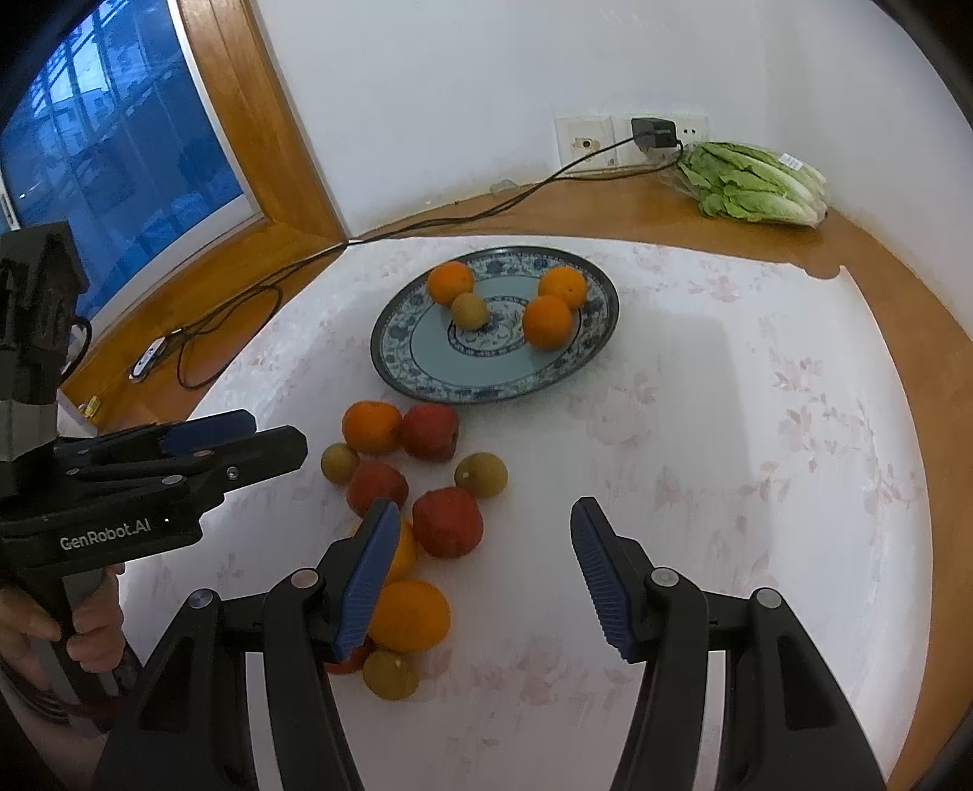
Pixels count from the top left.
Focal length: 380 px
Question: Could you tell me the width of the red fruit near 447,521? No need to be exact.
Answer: 31 mm

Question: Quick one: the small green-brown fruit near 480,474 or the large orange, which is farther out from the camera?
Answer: the small green-brown fruit

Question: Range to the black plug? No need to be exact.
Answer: 357 mm

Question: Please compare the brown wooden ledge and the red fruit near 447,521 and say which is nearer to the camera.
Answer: the red fruit

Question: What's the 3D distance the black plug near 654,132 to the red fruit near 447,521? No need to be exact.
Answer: 517 mm

